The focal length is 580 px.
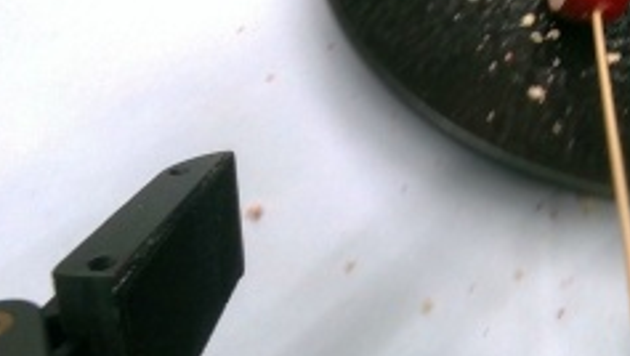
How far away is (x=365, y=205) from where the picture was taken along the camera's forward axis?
170mm

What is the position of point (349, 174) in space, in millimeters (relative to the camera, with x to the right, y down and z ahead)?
(11, -1, 175)

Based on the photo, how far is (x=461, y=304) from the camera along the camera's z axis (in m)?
0.15

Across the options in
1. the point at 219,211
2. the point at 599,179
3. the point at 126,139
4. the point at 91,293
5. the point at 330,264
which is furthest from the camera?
the point at 126,139

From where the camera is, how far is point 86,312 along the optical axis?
0.07 meters

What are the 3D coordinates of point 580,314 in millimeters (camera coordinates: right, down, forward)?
(72, 37, 149)

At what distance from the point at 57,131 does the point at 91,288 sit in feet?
0.45

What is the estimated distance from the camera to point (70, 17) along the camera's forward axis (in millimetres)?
213

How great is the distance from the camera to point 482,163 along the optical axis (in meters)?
0.17

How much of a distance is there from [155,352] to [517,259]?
0.11m

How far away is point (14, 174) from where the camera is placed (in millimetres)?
188

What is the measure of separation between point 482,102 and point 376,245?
5.1 centimetres

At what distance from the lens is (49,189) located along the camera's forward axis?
18.4cm

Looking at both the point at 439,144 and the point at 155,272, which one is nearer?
the point at 155,272

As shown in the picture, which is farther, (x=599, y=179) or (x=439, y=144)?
(x=439, y=144)

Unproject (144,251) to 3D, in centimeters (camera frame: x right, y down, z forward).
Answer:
(-2.0, 0.9, 7.5)

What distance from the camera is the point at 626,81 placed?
166 mm

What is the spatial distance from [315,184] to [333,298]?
0.114 feet

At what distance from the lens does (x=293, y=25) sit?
0.20 meters

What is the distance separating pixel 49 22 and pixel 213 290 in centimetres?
15.8

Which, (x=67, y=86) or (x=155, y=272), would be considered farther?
(x=67, y=86)

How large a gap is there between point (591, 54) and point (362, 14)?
0.07 m

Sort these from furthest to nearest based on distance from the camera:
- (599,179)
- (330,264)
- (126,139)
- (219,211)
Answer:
1. (126,139)
2. (330,264)
3. (599,179)
4. (219,211)
